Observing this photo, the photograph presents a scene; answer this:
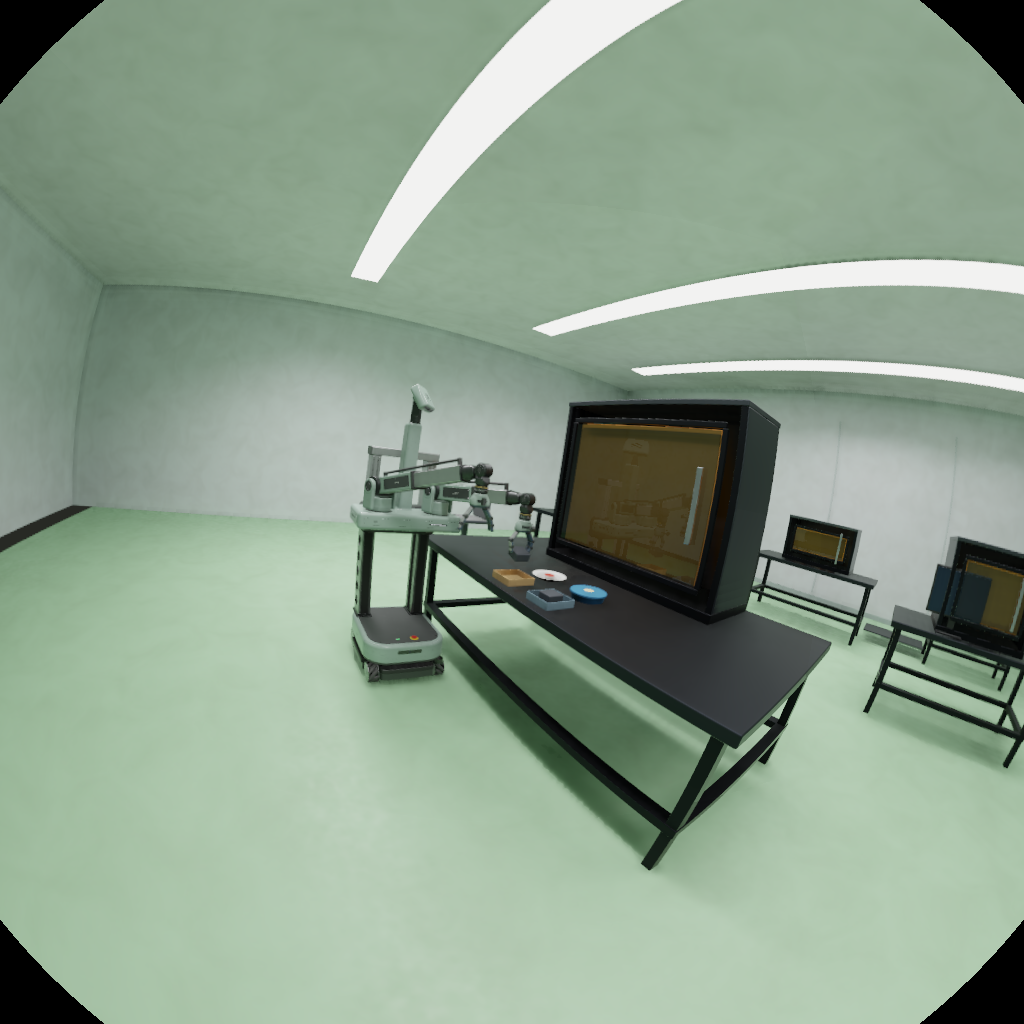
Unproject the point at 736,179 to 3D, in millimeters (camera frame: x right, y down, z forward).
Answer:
(1463, -2167, 1617)

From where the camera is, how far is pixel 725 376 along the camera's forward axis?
5.920 meters

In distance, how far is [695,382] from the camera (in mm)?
6782

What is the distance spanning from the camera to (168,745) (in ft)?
3.285

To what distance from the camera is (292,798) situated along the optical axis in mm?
1044

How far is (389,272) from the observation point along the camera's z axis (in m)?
4.032

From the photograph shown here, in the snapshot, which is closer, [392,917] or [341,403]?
[392,917]

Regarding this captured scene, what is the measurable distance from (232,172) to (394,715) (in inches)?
162.12

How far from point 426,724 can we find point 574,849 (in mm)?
952

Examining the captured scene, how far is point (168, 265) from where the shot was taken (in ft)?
9.954

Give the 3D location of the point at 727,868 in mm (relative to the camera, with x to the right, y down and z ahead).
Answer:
(811, 1342, 888)

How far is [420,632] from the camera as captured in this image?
220.6cm

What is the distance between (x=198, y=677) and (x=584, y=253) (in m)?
4.446

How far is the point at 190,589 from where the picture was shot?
7.966 ft

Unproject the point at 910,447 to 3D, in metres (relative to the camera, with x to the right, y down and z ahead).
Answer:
(5.955, -0.964, 3.678)

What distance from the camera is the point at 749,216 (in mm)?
1942

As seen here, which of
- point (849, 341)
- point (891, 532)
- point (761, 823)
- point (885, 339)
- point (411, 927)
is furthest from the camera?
point (891, 532)

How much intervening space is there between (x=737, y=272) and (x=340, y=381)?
551.3cm

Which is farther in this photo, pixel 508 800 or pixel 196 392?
pixel 196 392

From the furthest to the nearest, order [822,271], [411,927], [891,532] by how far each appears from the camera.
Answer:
1. [891,532]
2. [822,271]
3. [411,927]

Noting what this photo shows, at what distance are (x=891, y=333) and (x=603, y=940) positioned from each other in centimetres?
523.7

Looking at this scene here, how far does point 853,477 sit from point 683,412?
16.874 ft

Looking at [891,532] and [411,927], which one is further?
[891,532]
